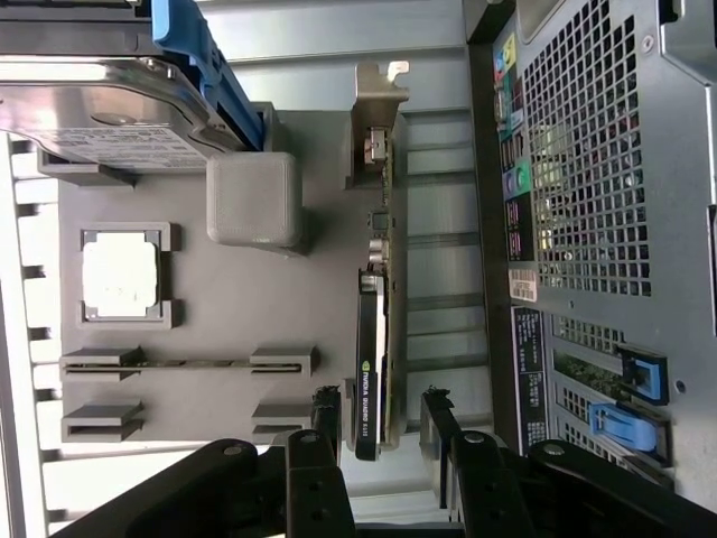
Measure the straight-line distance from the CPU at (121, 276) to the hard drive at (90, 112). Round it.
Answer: roughly 5in
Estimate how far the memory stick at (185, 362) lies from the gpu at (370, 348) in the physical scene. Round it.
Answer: roughly 5in
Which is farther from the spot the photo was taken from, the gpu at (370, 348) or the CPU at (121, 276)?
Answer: the CPU
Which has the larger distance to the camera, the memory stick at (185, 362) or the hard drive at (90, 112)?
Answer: the memory stick
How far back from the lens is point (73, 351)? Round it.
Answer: roughly 11in
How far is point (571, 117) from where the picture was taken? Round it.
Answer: roughly 7in
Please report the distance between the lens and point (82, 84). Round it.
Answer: roughly 5in
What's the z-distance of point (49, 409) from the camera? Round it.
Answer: roughly 11in
